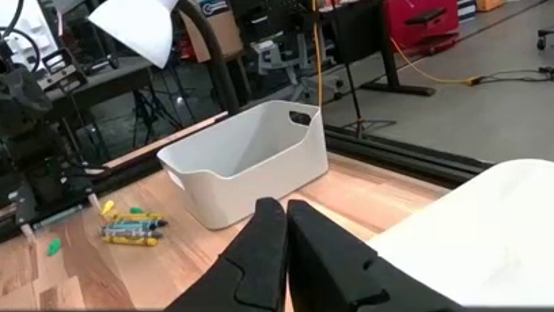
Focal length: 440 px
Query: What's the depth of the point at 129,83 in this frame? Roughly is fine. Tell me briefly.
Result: 1111 millimeters from the camera.
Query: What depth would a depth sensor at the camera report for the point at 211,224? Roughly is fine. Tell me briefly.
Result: I'd say 508 millimeters.
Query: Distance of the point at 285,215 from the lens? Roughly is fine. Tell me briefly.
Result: 94 millimeters, roughly.
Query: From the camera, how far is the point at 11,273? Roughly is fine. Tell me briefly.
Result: I'd estimate 546 millimeters.
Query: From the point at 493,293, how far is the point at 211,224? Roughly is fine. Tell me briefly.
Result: Estimated: 297 millimeters.
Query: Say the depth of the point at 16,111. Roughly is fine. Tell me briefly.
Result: It's about 493 millimeters away.
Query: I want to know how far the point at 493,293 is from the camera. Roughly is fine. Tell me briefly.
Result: Somewhere near 318 millimeters.
